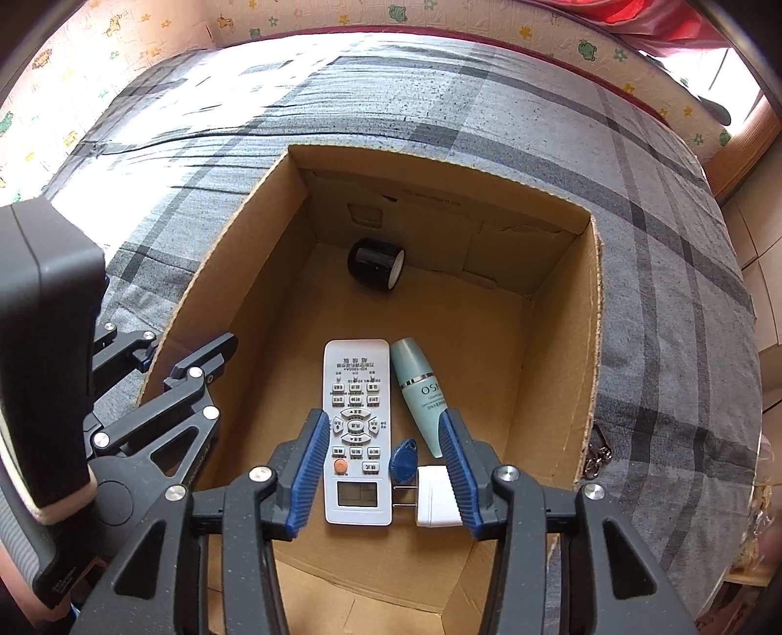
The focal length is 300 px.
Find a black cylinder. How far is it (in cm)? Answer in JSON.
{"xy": [375, 264], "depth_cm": 22.9}
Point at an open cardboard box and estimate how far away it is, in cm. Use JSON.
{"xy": [594, 342], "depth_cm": 12.1}
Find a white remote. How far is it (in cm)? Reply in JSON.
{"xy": [357, 391], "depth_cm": 20.2}
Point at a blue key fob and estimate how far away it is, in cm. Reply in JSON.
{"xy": [402, 456], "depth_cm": 19.3}
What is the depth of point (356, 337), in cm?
24.1
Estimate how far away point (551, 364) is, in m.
0.17
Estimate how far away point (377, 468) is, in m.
0.19
